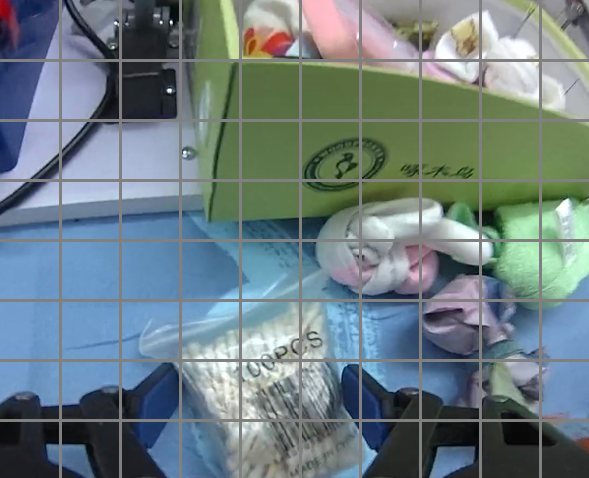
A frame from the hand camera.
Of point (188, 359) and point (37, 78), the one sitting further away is point (37, 78).
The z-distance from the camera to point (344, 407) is 13.9 cm.
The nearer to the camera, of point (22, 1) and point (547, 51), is point (22, 1).
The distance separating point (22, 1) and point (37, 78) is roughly 5.4 cm.
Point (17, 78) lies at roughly 15.4 cm from the camera.
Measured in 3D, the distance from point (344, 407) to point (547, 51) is 31.9 cm.
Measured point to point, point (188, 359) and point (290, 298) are 4.6 cm apart.
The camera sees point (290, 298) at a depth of 15.8 cm.
